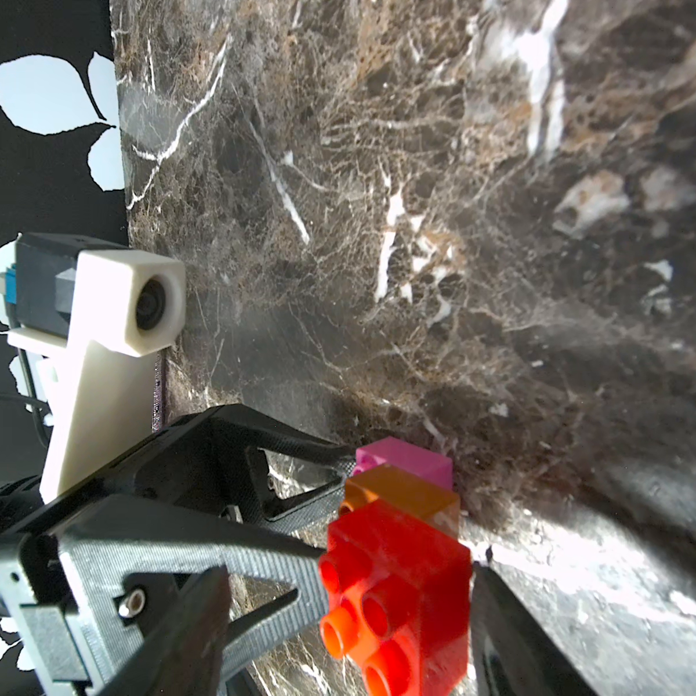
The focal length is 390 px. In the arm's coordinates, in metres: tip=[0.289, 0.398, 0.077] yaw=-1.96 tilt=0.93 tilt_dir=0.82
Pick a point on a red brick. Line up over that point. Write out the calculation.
Red brick: at (403, 572)
Where the gripper would land: (366, 569)
Error right in the picture ≈ 0.010 m
Error up in the picture ≈ 0.004 m
Picture right, in the arm's axes = (cos(yaw), sin(yaw)) = (cos(-1.96), sin(-1.96)) = (-0.379, -0.925)
Picture up, in the arm's axes = (-sin(yaw), cos(yaw)) = (0.925, -0.379)
Move = error right * picture right + error up * picture up = 0.010 * (-0.379, -0.925) + 0.004 * (0.925, -0.379) = (0.000, -0.011) m
Target = tip + move = (0.289, 0.398) + (0.000, -0.011) = (0.289, 0.387) m
Distance to move = sqrt(0.000^2 + (-0.011)^2) = 0.011 m
Already lined up (within 0.02 m)? 0.011 < 0.02, so yes
